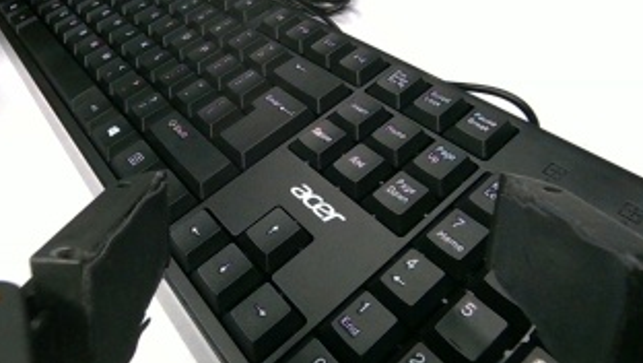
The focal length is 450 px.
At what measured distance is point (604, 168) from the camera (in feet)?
0.467

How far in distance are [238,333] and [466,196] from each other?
0.265ft

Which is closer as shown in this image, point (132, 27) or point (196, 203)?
point (196, 203)

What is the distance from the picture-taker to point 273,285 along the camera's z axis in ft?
0.449

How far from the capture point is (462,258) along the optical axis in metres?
0.130

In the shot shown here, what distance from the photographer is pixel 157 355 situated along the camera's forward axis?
0.448ft

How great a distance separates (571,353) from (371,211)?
0.078 m

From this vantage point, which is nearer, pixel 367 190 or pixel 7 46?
pixel 367 190

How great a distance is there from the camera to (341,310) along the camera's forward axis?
12.8 cm

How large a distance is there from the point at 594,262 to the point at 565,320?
0.012 meters

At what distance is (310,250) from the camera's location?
14.1cm

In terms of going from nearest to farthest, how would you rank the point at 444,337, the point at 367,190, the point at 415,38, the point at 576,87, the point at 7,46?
the point at 444,337, the point at 367,190, the point at 576,87, the point at 415,38, the point at 7,46

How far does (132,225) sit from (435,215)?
0.097 meters

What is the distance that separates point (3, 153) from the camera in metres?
0.213

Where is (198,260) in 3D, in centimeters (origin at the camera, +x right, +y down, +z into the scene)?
(-4.0, 2.6, 14.4)

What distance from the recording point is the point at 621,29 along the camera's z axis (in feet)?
0.710

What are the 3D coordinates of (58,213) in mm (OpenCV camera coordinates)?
(-112, 14, 181)

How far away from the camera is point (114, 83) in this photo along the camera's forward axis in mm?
209

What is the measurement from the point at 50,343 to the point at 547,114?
18.4 centimetres

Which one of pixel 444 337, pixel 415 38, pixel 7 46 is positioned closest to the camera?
pixel 444 337

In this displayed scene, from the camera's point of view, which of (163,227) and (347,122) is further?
(347,122)

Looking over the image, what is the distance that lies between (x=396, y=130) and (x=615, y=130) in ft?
0.271

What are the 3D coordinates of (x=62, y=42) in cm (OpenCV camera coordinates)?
(-15.5, -8.4, 25.3)
